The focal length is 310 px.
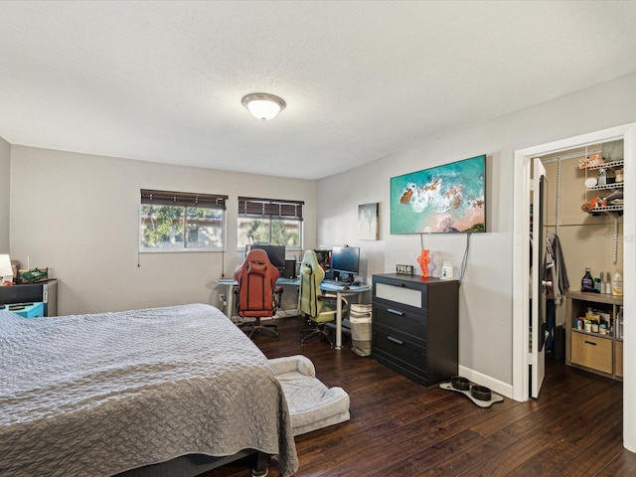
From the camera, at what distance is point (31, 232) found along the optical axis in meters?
3.85

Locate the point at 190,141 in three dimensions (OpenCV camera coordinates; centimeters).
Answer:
(-148, -112, 356)

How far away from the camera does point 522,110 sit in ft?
8.63

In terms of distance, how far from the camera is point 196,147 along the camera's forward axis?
3.79 meters

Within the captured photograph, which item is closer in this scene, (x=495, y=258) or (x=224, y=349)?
(x=224, y=349)

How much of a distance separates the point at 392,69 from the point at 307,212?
3843 millimetres

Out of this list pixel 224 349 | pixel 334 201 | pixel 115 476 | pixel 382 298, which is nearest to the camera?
pixel 115 476

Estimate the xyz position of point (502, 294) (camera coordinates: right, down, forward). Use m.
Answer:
(1.65, 0.50, 2.74)

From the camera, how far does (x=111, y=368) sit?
1617 millimetres

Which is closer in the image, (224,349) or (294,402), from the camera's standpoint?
(224,349)

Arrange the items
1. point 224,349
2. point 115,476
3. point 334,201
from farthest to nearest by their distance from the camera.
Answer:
1. point 334,201
2. point 224,349
3. point 115,476

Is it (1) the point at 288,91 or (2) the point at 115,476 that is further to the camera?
(1) the point at 288,91

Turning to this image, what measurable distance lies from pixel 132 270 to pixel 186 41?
3619 millimetres

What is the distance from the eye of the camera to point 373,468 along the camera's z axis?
1.84m

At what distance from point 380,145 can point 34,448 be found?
143 inches

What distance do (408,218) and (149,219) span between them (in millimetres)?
3707

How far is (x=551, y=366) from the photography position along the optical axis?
3.40 m

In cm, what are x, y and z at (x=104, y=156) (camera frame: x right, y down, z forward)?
(-294, -113, 423)

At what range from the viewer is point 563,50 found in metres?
1.81

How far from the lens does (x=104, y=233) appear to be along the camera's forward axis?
13.9 feet

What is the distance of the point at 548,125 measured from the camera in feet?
8.09

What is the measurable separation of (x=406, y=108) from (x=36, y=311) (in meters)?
4.22

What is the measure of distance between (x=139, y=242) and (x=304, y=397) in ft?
11.1
